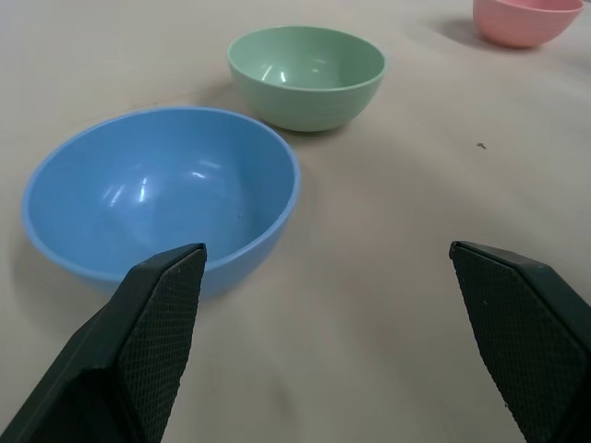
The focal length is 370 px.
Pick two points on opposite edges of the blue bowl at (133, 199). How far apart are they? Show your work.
Physical size: about 13.0 cm
Opposite edges: (24, 193), (293, 209)
Size in pixels = sqrt((293 - 24)^2 + (209 - 193)^2) = 269 px
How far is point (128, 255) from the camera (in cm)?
20.4
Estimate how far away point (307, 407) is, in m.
0.15
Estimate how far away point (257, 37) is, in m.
0.32
